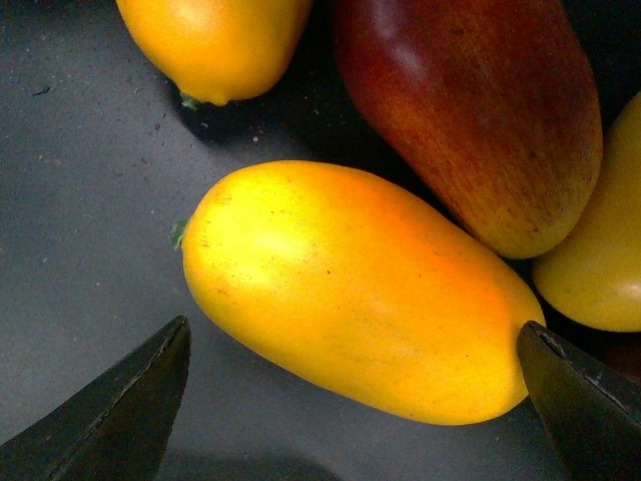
Which of these two is closer to the gripper's fingertips: the dark red fruit located at (x=482, y=111) or the mango located at (x=351, y=290)? Answer in JSON.
Answer:
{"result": "mango"}
On the screen, to get to the mango located at (x=351, y=290), which vertical direction does the yellow fruit located at (x=215, y=40) need to take? Answer in JSON.
Answer:
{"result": "down"}
In the picture, do the jaws of the gripper sit to the left or to the right of the yellow fruit located at (x=215, y=40)? Answer in JSON.
Answer:
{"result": "right"}
